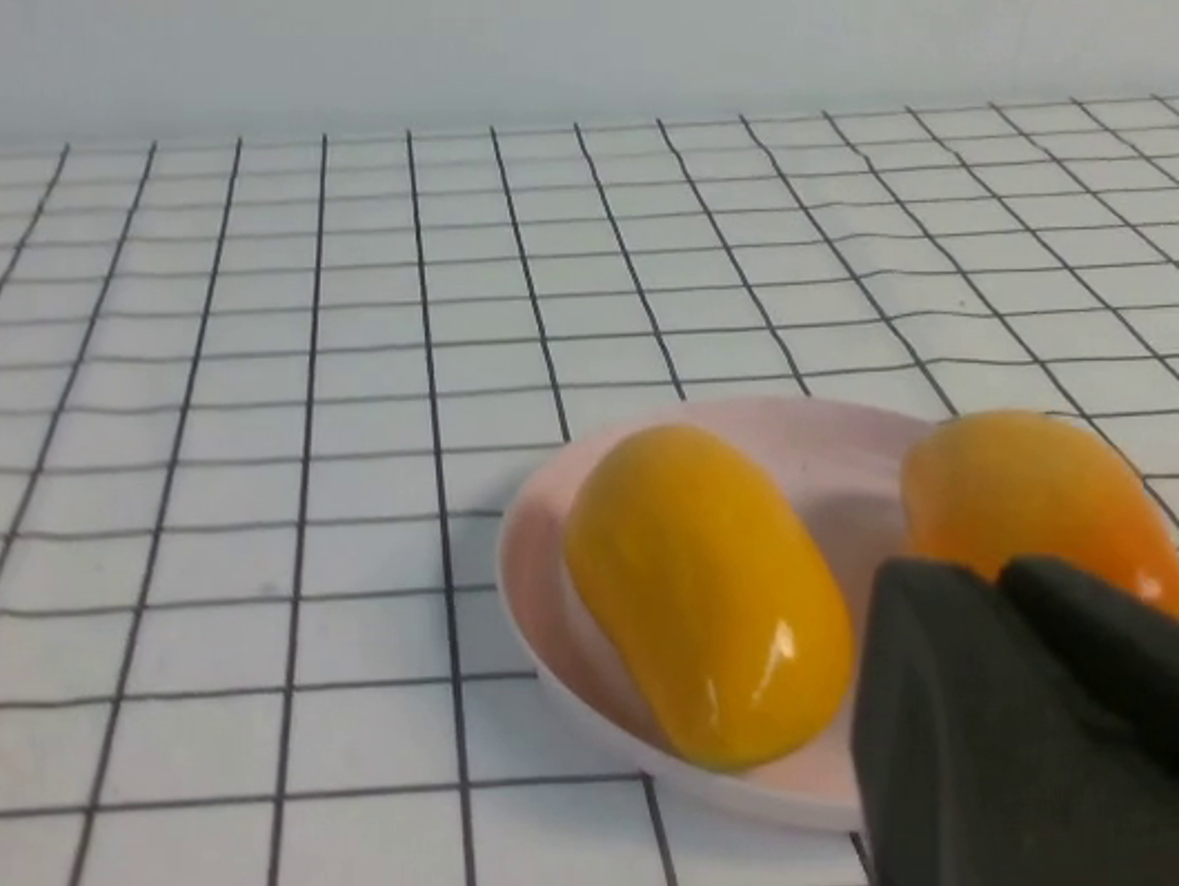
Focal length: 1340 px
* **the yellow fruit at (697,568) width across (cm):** 6
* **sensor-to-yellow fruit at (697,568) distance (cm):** 34
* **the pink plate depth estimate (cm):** 46
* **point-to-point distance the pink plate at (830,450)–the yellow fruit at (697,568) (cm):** 14
